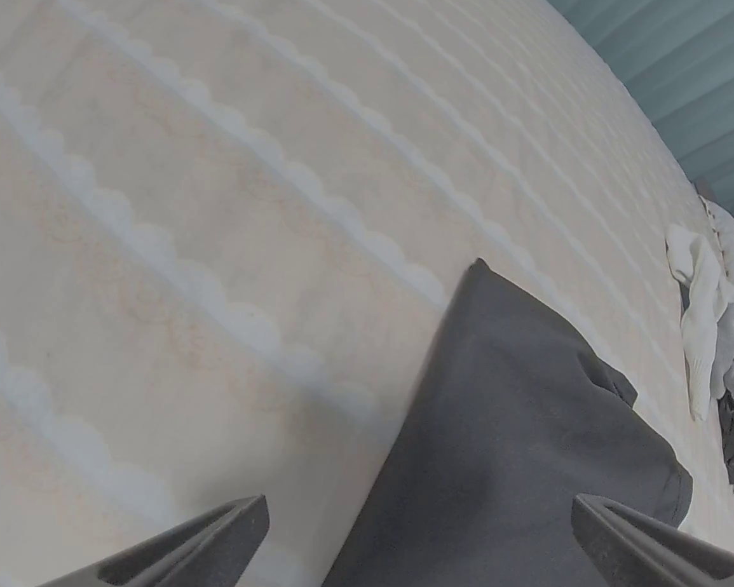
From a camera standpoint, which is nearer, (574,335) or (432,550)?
(432,550)

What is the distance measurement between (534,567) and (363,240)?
20.2 cm

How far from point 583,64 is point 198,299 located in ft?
2.89

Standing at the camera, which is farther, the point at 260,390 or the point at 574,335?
the point at 574,335

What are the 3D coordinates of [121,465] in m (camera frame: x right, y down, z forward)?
(-0.093, 0.059, 0.098)

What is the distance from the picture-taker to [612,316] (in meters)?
0.26

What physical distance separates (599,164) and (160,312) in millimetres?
497

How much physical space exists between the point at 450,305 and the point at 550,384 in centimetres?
7.3

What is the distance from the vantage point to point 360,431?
13.9 centimetres

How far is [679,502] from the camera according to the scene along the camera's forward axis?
0.19m

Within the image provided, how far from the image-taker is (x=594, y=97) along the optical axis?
499mm

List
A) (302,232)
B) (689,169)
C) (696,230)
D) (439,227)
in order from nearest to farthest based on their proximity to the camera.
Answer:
1. (302,232)
2. (439,227)
3. (696,230)
4. (689,169)

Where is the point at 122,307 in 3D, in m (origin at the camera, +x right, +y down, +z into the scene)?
(-0.098, 0.003, 0.119)

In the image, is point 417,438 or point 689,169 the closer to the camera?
point 417,438

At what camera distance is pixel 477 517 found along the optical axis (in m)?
0.12

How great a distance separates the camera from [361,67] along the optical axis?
22.8 centimetres

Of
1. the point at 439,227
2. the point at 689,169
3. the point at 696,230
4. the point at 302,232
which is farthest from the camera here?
the point at 689,169

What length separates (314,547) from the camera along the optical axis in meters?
0.11

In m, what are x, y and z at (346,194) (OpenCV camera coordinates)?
(-0.012, -0.055, 0.182)

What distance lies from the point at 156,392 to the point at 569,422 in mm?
207

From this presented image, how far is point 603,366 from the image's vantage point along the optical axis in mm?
191

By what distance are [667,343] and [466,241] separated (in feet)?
1.11

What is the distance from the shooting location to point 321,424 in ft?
0.44
